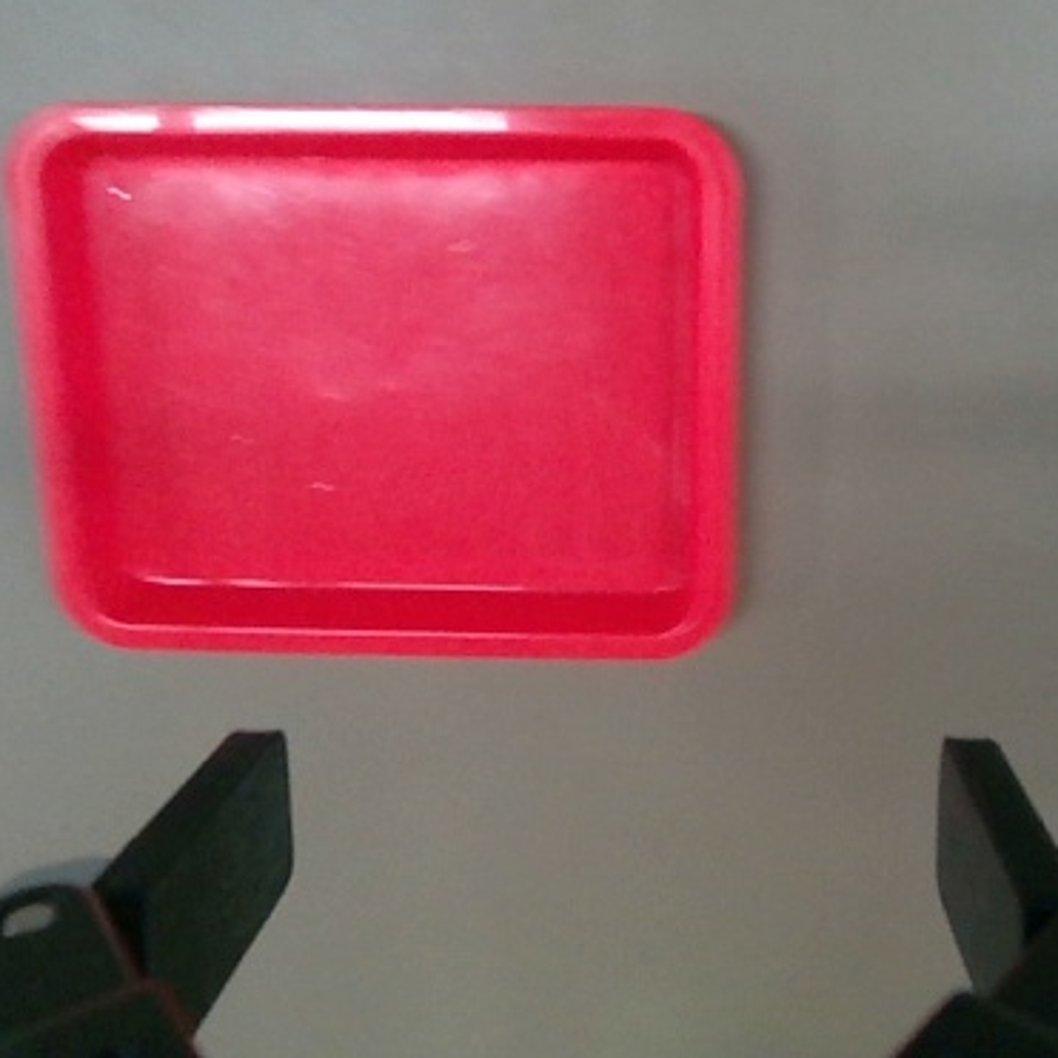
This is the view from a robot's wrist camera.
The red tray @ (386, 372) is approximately 13.3 in in width.
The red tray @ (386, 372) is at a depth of 21.5 in.
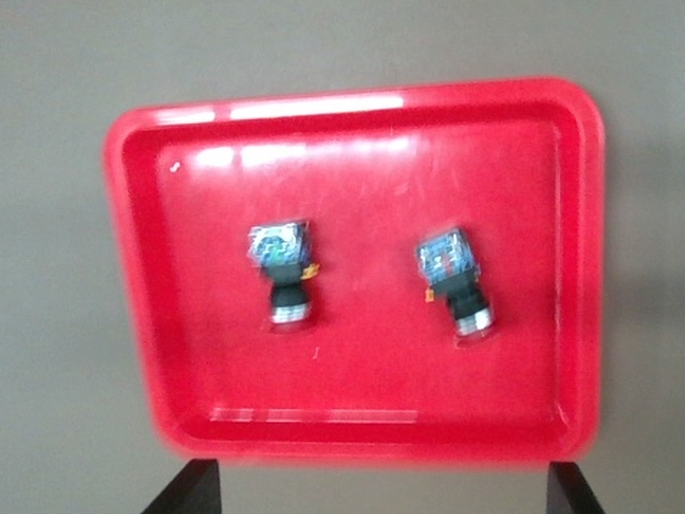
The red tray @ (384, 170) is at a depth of 15.3 in.
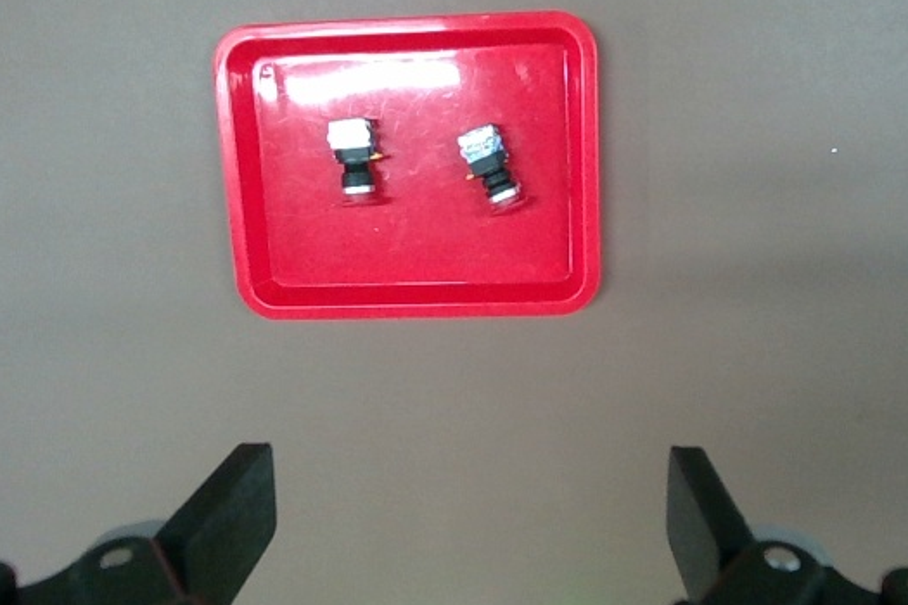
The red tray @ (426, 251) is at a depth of 24.9 in.
